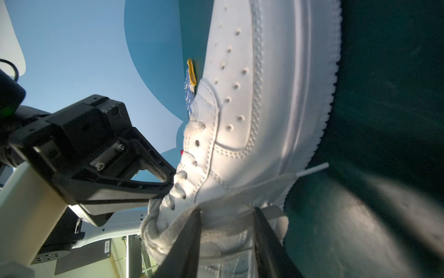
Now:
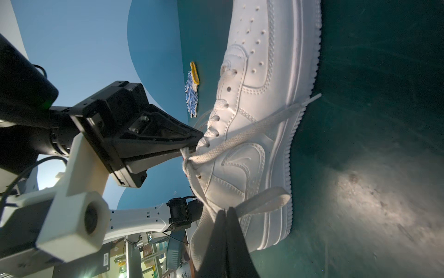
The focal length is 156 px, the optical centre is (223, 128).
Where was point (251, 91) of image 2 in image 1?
[226, 152]
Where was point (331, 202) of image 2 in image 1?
out of view
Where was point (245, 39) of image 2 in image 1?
[219, 77]
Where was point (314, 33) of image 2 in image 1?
[328, 70]
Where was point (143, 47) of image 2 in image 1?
[140, 39]
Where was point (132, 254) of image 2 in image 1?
[132, 245]
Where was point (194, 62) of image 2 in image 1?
[191, 59]
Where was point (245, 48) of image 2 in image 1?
[218, 92]
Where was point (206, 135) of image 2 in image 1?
[172, 193]
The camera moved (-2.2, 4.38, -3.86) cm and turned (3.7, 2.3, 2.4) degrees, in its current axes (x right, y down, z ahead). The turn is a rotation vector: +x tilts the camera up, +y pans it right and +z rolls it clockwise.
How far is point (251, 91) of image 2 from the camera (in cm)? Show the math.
In image 1: (226, 152)
Lens distortion: small
With the camera's turn undone = (226, 152) rotated by (-3.7, -2.3, -2.4) degrees = (221, 162)
Parallax in y = 162 − 91 = 71 px
Pixels from centre = 162 − 128 = 34 px
Depth = (focal length × move down − pixels from centre × move ahead) / parallax = (156 × 4.38 − 34 × (-3.86)) / 71 = (683.28 − (-131.24)) / 71 = 814.52 / 71 = 11.5 cm
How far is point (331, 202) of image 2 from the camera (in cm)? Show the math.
In image 1: out of view, so can't triangulate
Depth ≈ 13.4 cm
